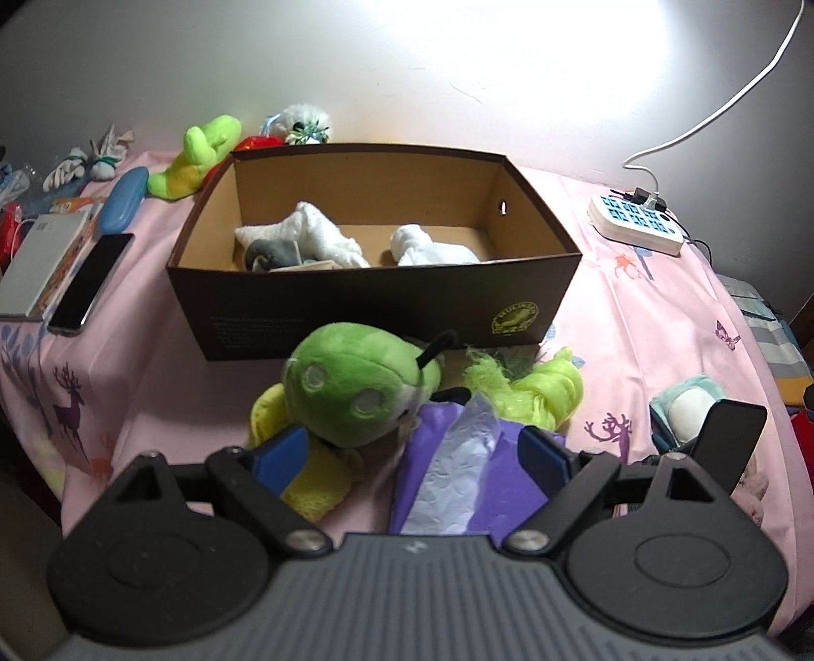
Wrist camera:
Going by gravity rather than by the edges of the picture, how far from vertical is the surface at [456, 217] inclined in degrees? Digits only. 3
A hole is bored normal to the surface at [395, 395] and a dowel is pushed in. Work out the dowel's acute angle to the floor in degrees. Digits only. 21
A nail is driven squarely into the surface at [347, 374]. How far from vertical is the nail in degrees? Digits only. 25
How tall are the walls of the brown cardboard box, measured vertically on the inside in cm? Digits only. 11.0
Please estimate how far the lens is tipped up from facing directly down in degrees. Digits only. 41
